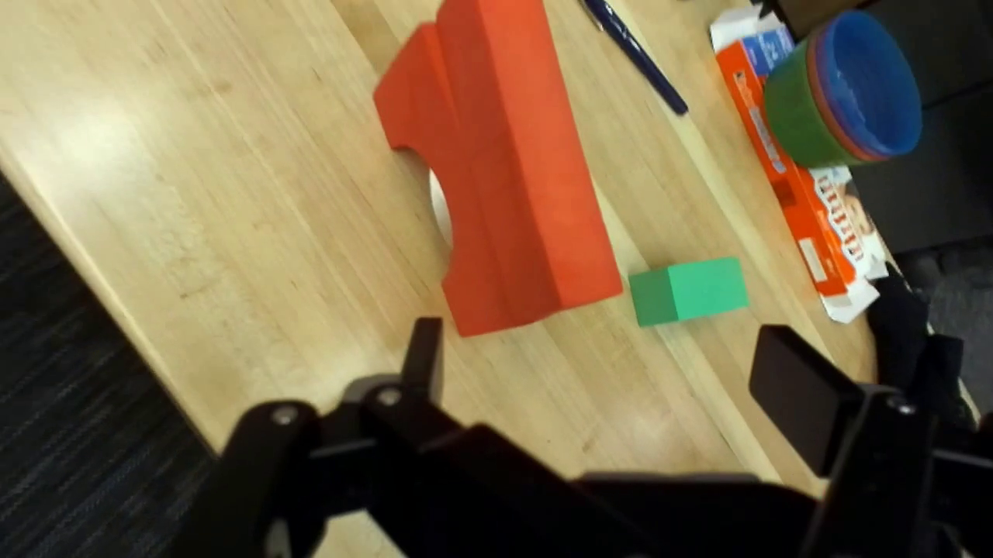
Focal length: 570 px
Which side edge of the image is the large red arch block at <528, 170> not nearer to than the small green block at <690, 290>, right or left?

Right

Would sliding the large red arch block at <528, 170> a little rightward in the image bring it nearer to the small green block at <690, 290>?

Yes

